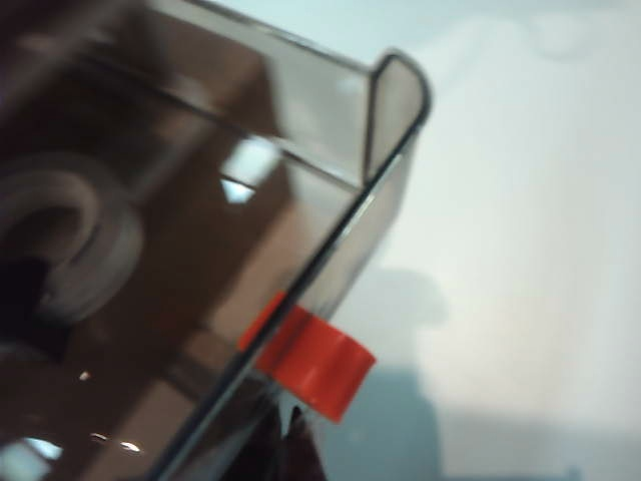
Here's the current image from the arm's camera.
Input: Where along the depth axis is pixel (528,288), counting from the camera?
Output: 0.222 metres
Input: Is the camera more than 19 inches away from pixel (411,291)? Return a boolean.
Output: false
